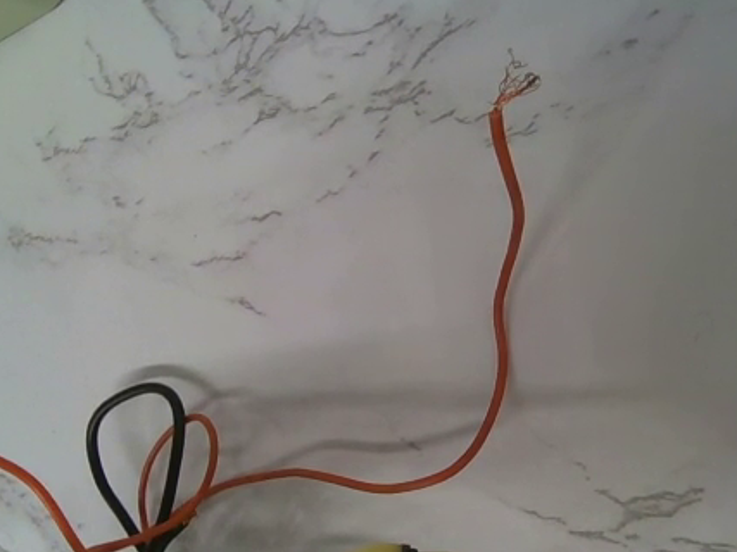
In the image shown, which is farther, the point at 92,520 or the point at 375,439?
the point at 92,520

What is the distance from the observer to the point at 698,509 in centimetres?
11.2

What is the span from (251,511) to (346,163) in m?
0.085

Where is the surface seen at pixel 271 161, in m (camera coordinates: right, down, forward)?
(-0.022, -0.026, 0.158)

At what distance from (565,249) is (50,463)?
161 millimetres

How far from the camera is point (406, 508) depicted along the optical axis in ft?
0.462

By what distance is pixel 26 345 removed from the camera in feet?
0.670

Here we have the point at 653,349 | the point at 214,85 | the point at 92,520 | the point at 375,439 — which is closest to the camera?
the point at 653,349

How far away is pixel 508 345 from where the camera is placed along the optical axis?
130mm

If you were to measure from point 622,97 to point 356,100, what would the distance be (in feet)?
0.179

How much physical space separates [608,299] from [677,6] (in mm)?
51

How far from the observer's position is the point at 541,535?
0.415 feet

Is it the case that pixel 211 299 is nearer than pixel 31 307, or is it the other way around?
pixel 211 299

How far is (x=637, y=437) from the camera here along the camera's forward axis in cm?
11.8

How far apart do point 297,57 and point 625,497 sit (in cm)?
11.4

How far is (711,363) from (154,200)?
13.4 centimetres

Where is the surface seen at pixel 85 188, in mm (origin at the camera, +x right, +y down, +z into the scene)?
(-76, -23, 190)

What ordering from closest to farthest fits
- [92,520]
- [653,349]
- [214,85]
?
[653,349]
[214,85]
[92,520]

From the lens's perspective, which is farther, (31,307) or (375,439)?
(31,307)

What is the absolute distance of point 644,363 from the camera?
117 mm

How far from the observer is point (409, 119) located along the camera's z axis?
141 millimetres

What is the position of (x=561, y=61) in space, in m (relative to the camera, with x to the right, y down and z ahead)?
(0.035, -0.039, 0.125)

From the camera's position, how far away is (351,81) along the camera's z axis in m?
0.148
